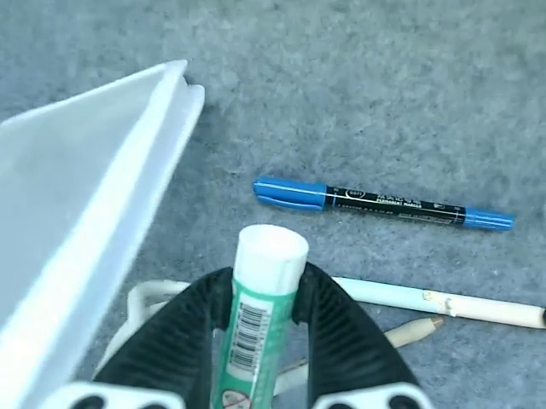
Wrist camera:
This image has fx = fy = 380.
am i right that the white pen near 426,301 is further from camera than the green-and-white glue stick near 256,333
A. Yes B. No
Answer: A.
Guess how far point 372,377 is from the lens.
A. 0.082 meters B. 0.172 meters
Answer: A.
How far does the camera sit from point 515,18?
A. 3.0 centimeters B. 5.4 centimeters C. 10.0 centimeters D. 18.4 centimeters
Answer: D.
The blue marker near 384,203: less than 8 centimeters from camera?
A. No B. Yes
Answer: A.
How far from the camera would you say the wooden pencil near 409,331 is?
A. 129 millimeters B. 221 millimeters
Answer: B.
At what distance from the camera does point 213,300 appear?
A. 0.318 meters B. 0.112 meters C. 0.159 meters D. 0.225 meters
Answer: B.
